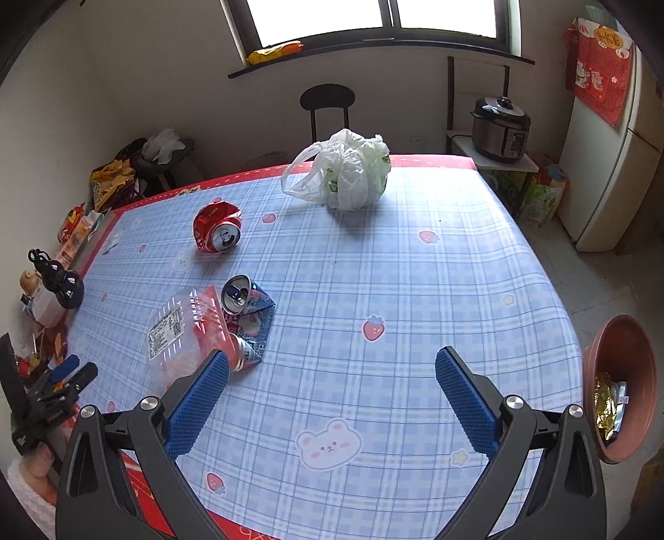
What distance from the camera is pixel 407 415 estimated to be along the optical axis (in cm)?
22.4

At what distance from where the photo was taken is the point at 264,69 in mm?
862

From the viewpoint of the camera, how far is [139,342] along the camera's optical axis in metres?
0.340

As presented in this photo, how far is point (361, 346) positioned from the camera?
27.8 centimetres

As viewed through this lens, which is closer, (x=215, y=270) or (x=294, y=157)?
(x=215, y=270)

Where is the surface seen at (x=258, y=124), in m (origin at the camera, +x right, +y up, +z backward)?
(-0.369, 0.776, -1.105)

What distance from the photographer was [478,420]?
6.7cm

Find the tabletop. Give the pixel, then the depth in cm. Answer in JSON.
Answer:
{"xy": [415, 290], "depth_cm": 30.3}

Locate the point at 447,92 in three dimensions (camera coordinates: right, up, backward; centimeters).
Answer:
(58.9, 92.4, -93.8)

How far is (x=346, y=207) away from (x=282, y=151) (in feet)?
3.551

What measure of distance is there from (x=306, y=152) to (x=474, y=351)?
0.418 metres

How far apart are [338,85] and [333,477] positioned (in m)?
1.150

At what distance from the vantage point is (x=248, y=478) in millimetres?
207

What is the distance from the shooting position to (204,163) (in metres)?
1.258

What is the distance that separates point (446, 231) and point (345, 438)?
0.997ft

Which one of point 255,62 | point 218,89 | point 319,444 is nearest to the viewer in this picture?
point 319,444

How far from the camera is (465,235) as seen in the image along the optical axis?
333 millimetres

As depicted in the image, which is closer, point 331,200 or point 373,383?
point 373,383

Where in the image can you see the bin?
[623, 386]
